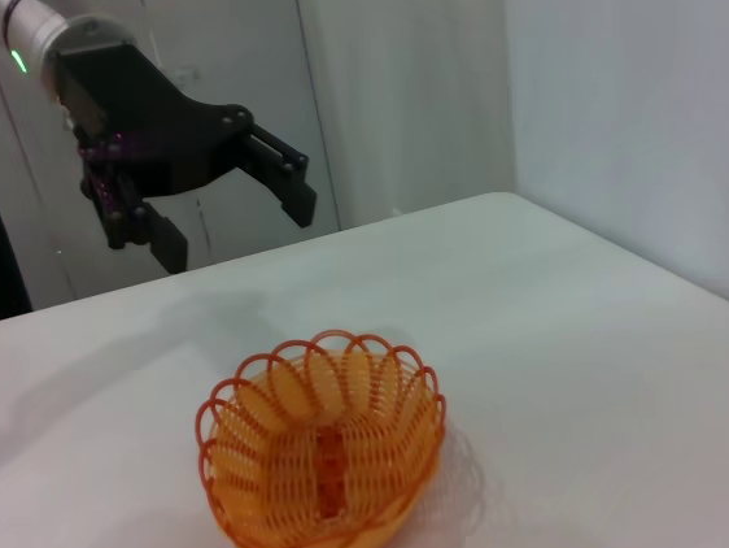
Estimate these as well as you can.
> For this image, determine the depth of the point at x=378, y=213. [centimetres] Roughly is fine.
153 centimetres
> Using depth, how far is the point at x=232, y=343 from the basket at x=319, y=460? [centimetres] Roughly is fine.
20 centimetres
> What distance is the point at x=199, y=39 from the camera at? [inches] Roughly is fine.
61 inches
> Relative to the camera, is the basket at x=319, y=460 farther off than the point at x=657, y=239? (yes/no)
No
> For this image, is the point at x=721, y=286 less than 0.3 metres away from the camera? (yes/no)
No
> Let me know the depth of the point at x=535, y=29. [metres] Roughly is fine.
0.76 metres
